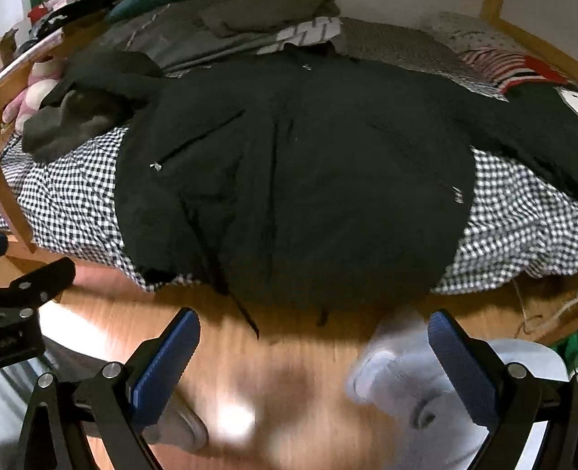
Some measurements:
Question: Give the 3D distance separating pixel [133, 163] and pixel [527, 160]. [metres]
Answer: 0.645

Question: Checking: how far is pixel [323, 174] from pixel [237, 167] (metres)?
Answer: 0.111

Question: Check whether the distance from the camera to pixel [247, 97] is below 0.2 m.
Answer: Nope.

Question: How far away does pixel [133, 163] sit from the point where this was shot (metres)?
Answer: 0.356

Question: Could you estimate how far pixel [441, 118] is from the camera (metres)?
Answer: 0.381

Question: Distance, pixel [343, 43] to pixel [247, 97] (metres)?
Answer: 0.474

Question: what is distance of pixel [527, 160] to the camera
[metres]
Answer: 0.342

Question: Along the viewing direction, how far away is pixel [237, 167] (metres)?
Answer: 0.349

